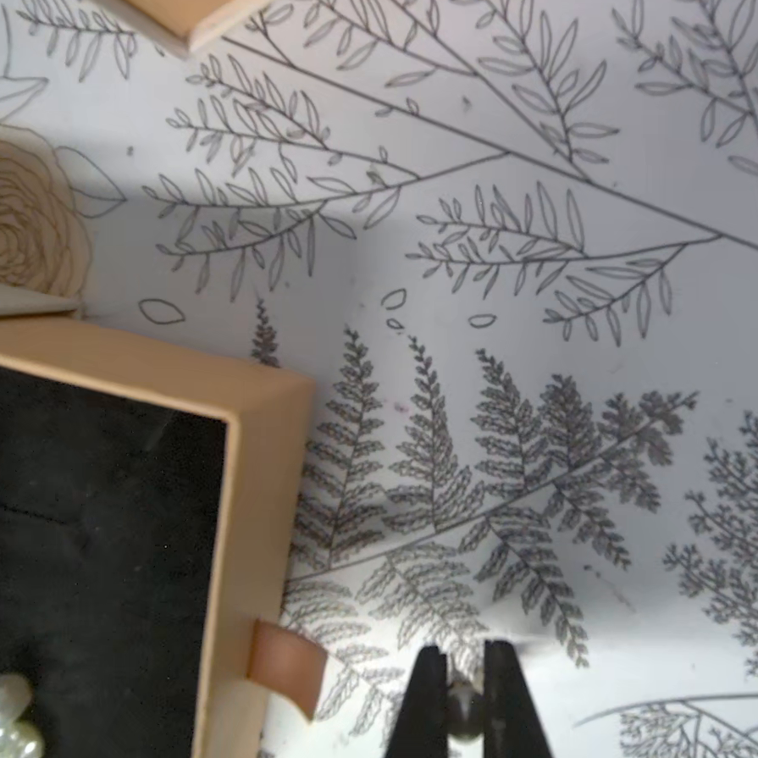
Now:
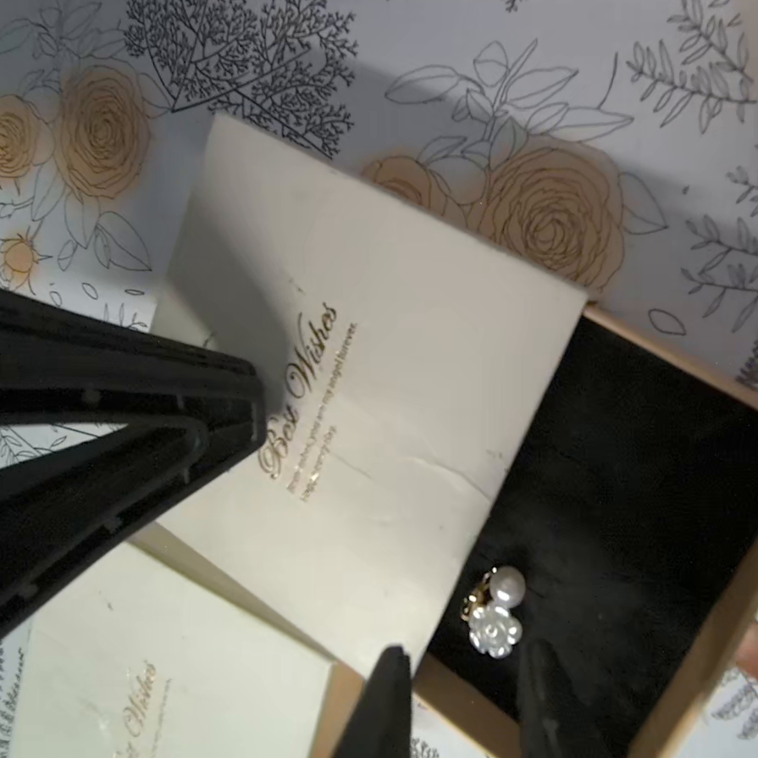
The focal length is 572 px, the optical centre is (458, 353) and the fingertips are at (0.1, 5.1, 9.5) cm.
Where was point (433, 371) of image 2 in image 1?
out of view
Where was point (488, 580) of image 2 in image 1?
out of view
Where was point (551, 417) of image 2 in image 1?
out of view
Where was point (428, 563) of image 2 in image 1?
out of view
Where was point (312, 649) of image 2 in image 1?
out of view
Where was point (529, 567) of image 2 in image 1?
[38, 664]
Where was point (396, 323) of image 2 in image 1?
out of view
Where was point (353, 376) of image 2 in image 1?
out of view
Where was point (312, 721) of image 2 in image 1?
out of view
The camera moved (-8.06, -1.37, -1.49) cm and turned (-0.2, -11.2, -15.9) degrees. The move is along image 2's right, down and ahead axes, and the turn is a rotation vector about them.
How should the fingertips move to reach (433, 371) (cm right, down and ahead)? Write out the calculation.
Same point in image 1: out of view, so can't triangulate
Depth ≈ 11.7 cm
Right of the camera = (x - centre x) * depth / focal length = (433 - 458) * 11.7 / 572 = -0.5 cm
Down from the camera = (y - centre y) * depth / focal length = (371 - 353) * 11.7 / 572 = 0.4 cm
Offset = (right, down, depth) - fingertips = (-0.5, 0.4, 11.7) - (0.1, 5.1, 9.5) = (-0.6, -4.7, 2.2) cm
Is that point where the fingertips would close? no
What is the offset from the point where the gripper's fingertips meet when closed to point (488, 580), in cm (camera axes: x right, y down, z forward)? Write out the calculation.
Same point in image 1: out of view, so can't triangulate
Depth ≈ 13.0 cm
Right of the camera ≈ 0.7 cm
Down from the camera ≈ 4.8 cm
Offset = (right, down, depth) - fingertips = (0.7, 4.8, 13.0) - (0.1, 5.1, 9.5) = (0.6, -0.3, 3.5) cm
Is that point where the fingertips would close? no
